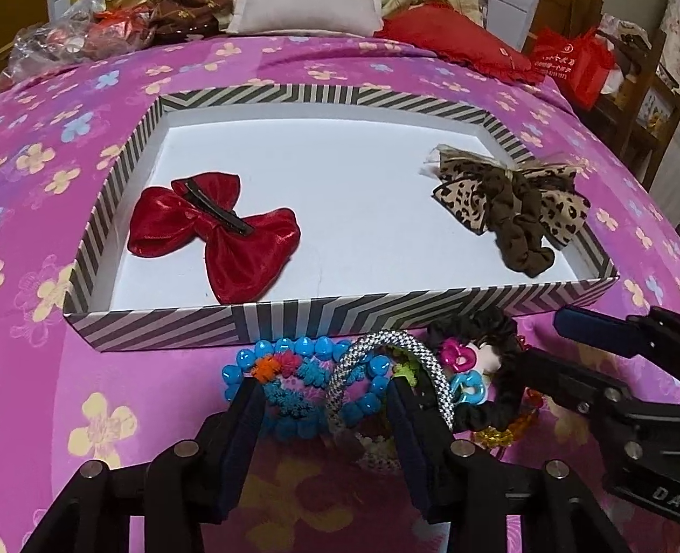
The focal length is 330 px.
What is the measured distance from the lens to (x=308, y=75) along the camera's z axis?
1.243 feet

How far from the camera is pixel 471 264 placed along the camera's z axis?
0.20 metres

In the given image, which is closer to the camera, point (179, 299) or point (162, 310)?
point (162, 310)

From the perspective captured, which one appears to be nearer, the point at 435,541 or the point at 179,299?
the point at 435,541

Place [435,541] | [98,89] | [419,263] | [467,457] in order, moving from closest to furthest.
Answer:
1. [467,457]
2. [435,541]
3. [419,263]
4. [98,89]

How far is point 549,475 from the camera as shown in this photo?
0.195 feet

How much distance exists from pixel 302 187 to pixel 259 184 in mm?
29

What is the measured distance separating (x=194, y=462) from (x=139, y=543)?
8.2 cm

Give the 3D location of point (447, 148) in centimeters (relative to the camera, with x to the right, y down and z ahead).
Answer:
(8.4, -10.1, 23.7)

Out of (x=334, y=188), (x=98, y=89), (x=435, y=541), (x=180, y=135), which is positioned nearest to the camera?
(x=435, y=541)

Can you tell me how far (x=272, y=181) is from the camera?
0.727 feet

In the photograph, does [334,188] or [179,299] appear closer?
[179,299]

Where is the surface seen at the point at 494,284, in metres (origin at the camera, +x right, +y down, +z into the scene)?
(0.099, 0.004, 0.196)

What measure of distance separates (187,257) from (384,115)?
0.754 ft

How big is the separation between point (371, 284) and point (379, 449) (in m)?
0.09

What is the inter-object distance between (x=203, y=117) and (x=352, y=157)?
5.56 inches

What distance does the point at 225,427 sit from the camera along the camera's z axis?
8.1 centimetres

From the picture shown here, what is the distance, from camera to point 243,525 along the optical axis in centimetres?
10.0

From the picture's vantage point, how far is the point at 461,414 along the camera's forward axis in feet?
0.42

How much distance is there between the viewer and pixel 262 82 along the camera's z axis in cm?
34.9

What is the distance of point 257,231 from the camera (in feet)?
0.56

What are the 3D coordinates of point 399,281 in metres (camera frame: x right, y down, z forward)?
(0.033, 0.003, 0.185)

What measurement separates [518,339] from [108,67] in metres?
0.71
